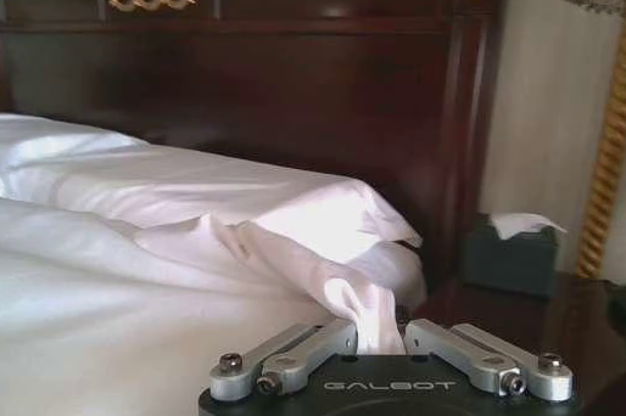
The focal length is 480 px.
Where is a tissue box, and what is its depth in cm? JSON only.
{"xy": [519, 264], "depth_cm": 63.6}
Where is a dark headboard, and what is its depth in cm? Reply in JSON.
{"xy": [333, 49], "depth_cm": 98.6}
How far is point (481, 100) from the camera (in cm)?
84.1
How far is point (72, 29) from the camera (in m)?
1.443
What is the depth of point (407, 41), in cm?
89.4
